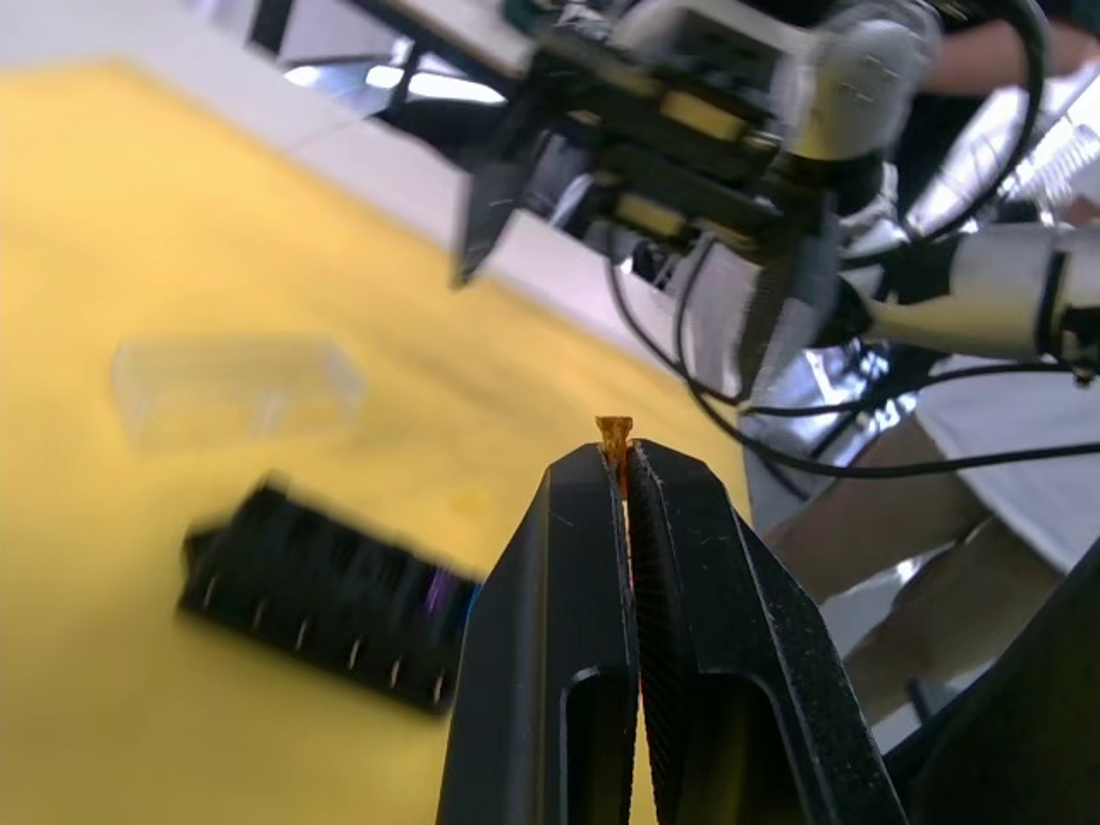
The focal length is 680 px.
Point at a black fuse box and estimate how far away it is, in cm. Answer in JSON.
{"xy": [287, 576], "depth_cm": 20.6}
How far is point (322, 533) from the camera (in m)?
0.22
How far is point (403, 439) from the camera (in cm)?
31.8
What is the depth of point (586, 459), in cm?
8.8
